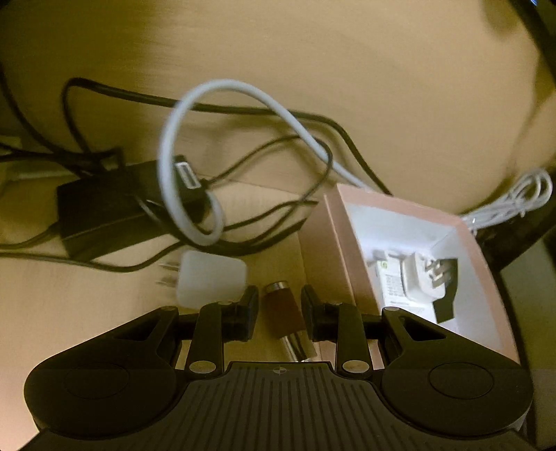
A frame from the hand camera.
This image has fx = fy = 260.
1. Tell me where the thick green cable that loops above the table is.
The thick looping cable is pale grey-white, not green, and it arches over the upper middle of the photo.
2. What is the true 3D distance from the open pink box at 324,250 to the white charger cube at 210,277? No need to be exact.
Approx. 9 cm
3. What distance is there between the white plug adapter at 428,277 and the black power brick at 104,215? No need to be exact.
Approx. 26 cm
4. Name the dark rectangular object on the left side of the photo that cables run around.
It looks like a black power brick.
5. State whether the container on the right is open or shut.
Open at the top
